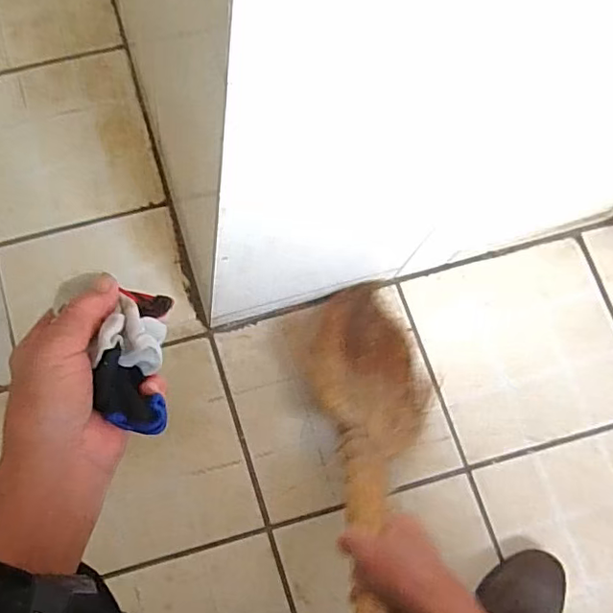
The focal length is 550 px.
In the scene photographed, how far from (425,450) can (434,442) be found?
18 mm

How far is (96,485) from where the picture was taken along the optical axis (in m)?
0.304

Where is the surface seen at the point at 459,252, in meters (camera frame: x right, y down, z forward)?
(0.228, -0.072, 0.950)

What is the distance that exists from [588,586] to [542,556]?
9.8cm

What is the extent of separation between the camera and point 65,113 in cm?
95.1

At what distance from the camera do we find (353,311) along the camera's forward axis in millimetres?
869

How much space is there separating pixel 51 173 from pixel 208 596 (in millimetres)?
721

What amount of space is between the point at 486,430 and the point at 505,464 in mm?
58

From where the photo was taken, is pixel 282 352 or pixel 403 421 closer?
pixel 403 421

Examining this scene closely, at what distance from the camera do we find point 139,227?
0.903 metres

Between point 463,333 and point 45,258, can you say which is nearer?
point 45,258

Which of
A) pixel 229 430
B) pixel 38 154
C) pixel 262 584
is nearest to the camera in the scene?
pixel 262 584

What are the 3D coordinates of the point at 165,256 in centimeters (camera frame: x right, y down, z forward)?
(-23.0, -7.7, 89.4)

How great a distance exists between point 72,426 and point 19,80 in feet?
2.919

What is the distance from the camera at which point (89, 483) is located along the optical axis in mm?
299

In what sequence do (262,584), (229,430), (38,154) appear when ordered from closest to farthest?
(262,584)
(229,430)
(38,154)

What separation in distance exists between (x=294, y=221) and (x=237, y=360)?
0.219m

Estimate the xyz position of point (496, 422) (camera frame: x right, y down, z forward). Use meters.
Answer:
(0.278, 0.182, 0.879)

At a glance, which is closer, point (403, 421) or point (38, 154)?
point (403, 421)

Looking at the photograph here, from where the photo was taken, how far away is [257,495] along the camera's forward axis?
0.776m

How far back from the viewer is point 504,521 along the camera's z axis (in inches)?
33.17

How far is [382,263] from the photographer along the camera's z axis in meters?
0.904

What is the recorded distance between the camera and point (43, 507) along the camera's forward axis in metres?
0.275
